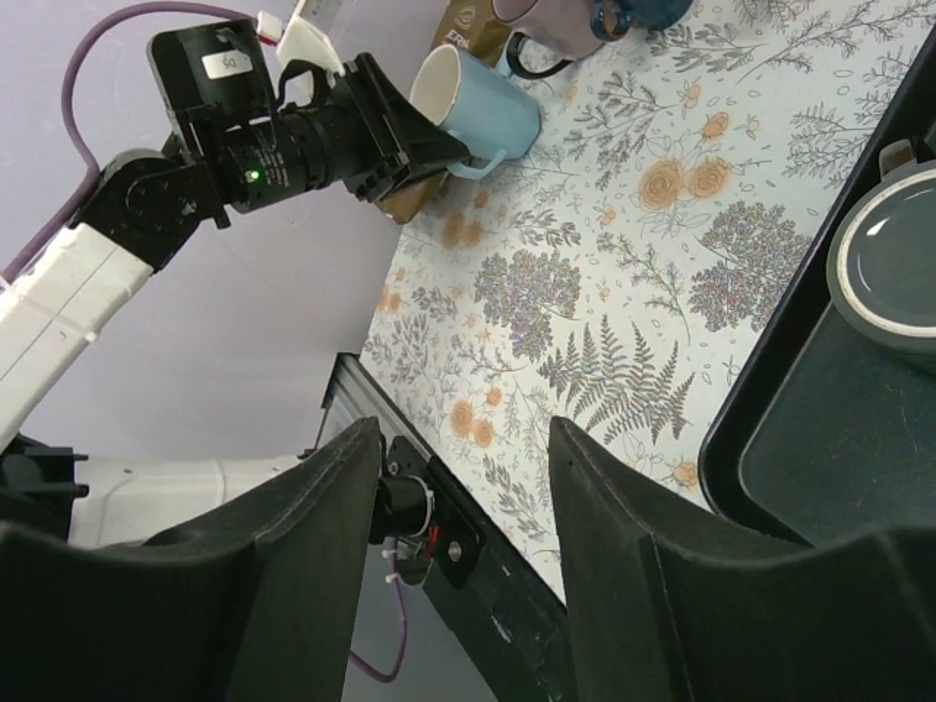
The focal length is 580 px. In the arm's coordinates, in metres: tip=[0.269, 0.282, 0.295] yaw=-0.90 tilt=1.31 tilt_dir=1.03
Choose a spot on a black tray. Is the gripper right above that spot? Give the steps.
Black tray: at (816, 454)
Spot straight below the gripper: (871, 470)
Gap right in the picture ≈ -0.027 m
Gap up in the picture ≈ 0.011 m
Picture right, in the arm's axes = (cos(yaw), sin(yaw)) = (cos(-0.90), sin(-0.90)) = (0.622, -0.783)
Picture up, in the arm's axes = (-sin(yaw), cos(yaw)) = (0.783, 0.622)
Move = gap right × picture right + gap up × picture up = -0.027 × (0.622, -0.783) + 0.011 × (0.783, 0.622) = (-0.008, 0.028) m
Target = tip + move = (0.269, 0.282) + (-0.008, 0.028) = (0.261, 0.310) m
Length of the move = √((-0.008)² + 0.028²) = 0.029 m
Lined up (within 0.02 m)? 0.029 ≥ 0.02, so no
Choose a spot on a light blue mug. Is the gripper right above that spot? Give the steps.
Light blue mug: at (462, 95)
Spot straight below the gripper: (871, 470)
Gap right in the picture ≈ -0.227 m
Gap up in the picture ≈ 0.331 m
Picture right, in the arm's axes = (cos(yaw), sin(yaw)) = (cos(-0.90), sin(-0.90)) = (0.622, -0.783)
Picture up, in the arm's axes = (-sin(yaw), cos(yaw)) = (0.783, 0.622)
Move = gap right × picture right + gap up × picture up = -0.227 × (0.622, -0.783) + 0.331 × (0.783, 0.622) = (0.118, 0.384) m
Target = tip + move = (0.269, 0.282) + (0.118, 0.384) = (0.387, 0.666) m
Length of the move = √(0.118² + 0.384²) = 0.402 m
Lined up (within 0.02 m)? 0.402 ≥ 0.02, so no
